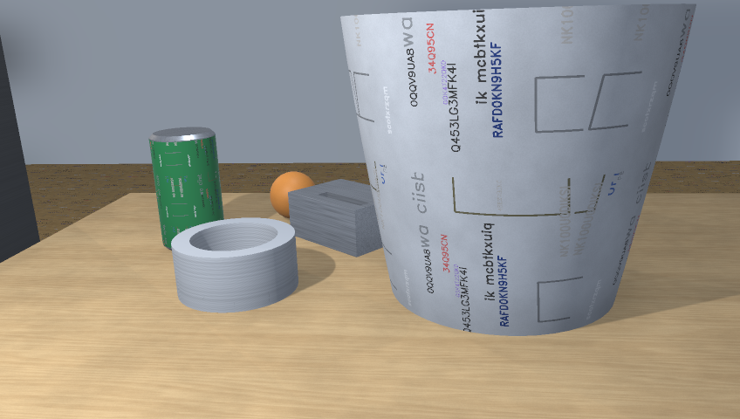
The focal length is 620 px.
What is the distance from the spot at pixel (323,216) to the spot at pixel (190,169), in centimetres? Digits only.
14.1
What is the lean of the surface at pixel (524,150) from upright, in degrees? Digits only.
9
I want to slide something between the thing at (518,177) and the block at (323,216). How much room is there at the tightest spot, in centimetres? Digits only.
3.9
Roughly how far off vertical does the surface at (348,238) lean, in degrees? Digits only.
0
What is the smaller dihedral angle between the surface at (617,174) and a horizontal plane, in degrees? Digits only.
81
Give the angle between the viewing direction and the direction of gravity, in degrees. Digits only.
73
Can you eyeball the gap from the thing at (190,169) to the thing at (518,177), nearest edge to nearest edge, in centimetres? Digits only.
18.2
